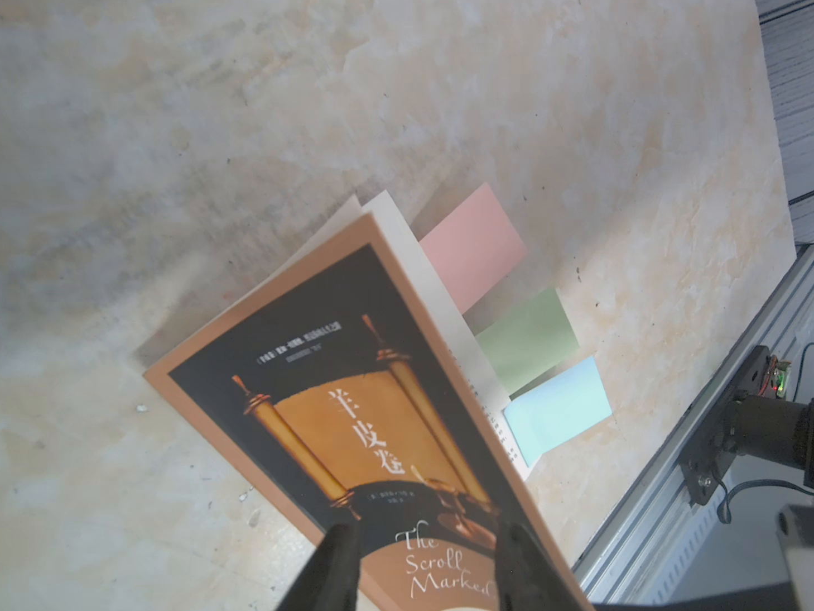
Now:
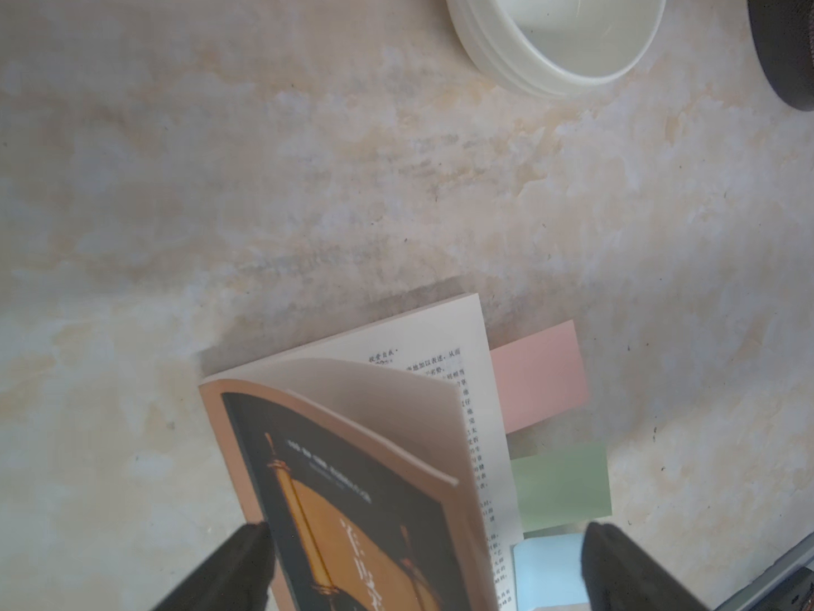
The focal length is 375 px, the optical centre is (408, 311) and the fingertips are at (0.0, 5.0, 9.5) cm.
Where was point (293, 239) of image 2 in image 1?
[89, 202]
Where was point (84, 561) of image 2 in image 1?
[8, 607]
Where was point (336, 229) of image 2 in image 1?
[138, 174]
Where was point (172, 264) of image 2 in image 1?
out of view
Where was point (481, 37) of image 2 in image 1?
out of view
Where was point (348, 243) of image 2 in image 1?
[160, 185]
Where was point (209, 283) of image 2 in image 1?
[9, 283]
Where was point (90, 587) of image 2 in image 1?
out of view
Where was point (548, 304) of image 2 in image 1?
[420, 180]
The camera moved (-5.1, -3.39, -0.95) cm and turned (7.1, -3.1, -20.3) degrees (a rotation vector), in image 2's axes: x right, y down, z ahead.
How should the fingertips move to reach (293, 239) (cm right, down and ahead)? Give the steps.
Same point in image 1: (89, 202)
Lens distortion: small
With the camera's turn undone = (89, 202) rotated by (-7.1, 3.1, 20.3) degrees = (179, 162)
Shift in x = 179 - 293 = -114 px
Pixels from centre = 179 - 408 = -229 px
Depth = (focal length * move right - pixels from centre * move ahead) / shift = (375 * (-5.1) - (-229) * (-0.95)) / (-114) = (-1912.5 - 217.55) / (-114) = -2130.05 / (-114) = 18.7 cm
Right of the camera: about -5.8 cm
Down from the camera: about -3.4 cm
Offset = (right, down, depth) - fingertips = (-5.8, -3.4, 18.7) - (0.0, 5.0, 9.5) = (-5.8, -8.4, 9.2) cm
Between the fingers? no
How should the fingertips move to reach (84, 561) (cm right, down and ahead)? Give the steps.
Same point in image 1: (8, 607)
Lens distortion: small
With the camera's turn undone = (8, 607) rotated by (-7.1, 3.1, 20.3) degrees = (-67, 502)
Shift in x = -67 - 84 = -151 px
Pixels from centre = -67 - 408 = -475 px
Depth = (focal length * move right - pixels from centre * move ahead) / shift = (375 * (-5.1) - (-475) * (-0.95)) / (-151) = (-1912.5 - 451.25) / (-151) = -2363.75 / (-151) = 15.7 cm
Right of the camera: about -13.7 cm
Down from the camera: about 9.8 cm
Offset = (right, down, depth) - fingertips = (-13.7, 9.8, 15.7) - (0.0, 5.0, 9.5) = (-13.7, 4.8, 6.2) cm
Between the fingers? no
